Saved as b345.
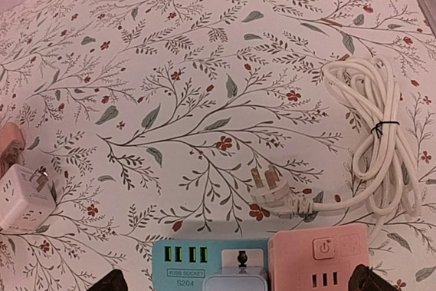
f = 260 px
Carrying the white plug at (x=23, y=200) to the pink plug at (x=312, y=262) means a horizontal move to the right in the frame.
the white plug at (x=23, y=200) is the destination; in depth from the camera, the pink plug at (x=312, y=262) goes farther
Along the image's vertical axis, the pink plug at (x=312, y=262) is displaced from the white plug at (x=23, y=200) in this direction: down.
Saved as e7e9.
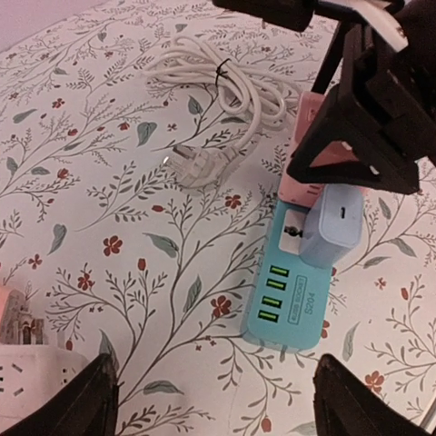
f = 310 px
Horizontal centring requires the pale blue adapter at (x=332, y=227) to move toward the left.
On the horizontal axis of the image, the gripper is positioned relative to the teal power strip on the left.
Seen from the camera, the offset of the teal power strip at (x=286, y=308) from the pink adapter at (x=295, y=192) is 1.1 cm left, 7.4 cm down and 2.6 cm back.
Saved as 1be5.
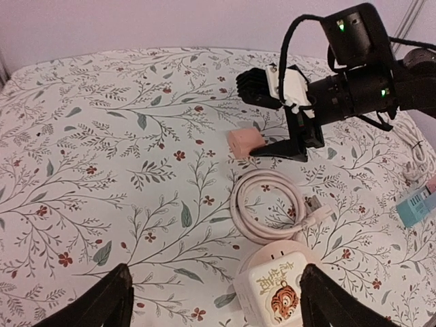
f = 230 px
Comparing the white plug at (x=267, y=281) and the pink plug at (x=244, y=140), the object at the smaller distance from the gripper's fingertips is the white plug.
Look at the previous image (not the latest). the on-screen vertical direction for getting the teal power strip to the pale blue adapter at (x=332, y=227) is up
